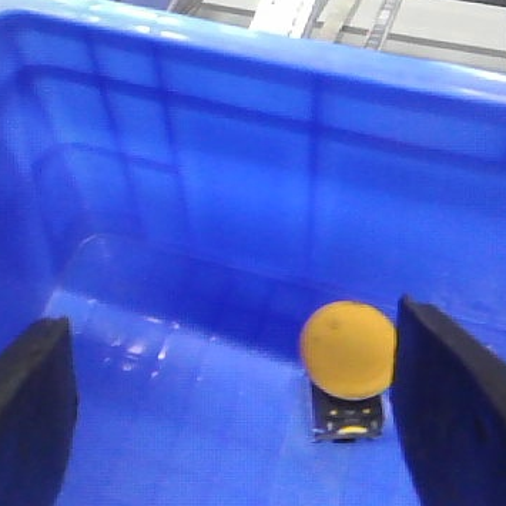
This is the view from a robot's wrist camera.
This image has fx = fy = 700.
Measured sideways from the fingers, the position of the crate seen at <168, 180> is 0.026 m to the left.
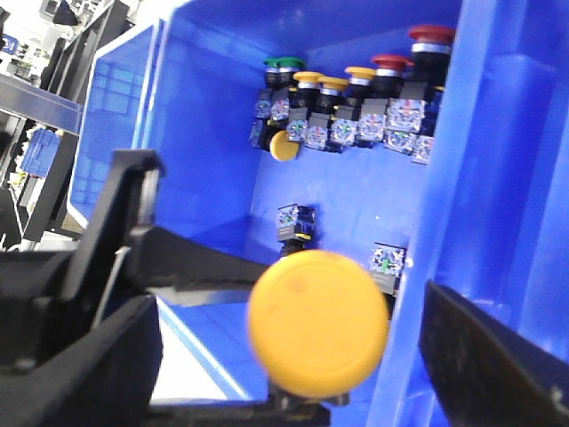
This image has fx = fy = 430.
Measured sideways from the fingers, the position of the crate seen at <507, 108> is 0.088 m to the right.
